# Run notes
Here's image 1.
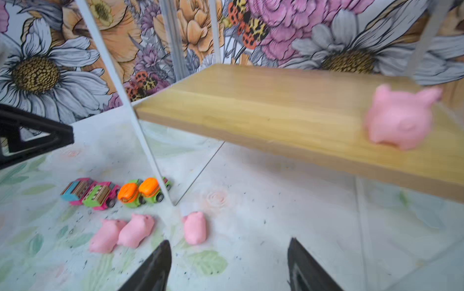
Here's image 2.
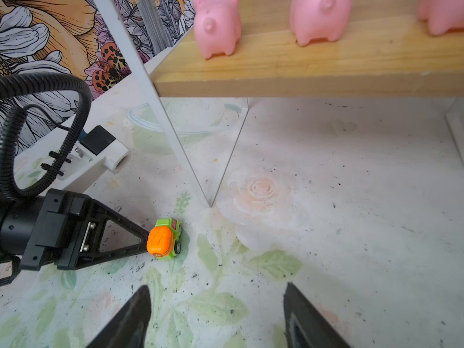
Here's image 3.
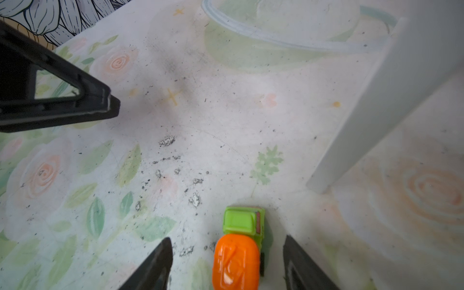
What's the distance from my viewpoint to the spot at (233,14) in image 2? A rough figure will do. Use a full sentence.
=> As far as I can tell, the spot at (233,14) in image 2 is 5 in from the camera.
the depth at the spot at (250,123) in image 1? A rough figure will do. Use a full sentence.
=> The camera sees the spot at (250,123) in image 1 at a depth of 6 in.
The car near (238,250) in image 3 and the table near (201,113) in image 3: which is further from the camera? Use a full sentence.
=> Of the car near (238,250) in image 3 and the table near (201,113) in image 3, the one with the larger depth is the table.
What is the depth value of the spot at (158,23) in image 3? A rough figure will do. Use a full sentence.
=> The distance between the lens and the spot at (158,23) in image 3 is 11 in.
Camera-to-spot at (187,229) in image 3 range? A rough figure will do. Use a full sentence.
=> The z-distance from the camera to the spot at (187,229) in image 3 is 5 in.
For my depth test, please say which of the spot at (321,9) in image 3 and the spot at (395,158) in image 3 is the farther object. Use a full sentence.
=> Between the spot at (395,158) in image 3 and the spot at (321,9) in image 3, the one that lies farther from the camera is the spot at (321,9) in image 3.
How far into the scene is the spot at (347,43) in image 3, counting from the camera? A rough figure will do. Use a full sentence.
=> As far as I can tell, the spot at (347,43) in image 3 is 7 in from the camera.
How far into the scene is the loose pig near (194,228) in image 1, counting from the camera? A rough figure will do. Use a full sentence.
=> The photo places the loose pig near (194,228) in image 1 at a depth of 9 in.
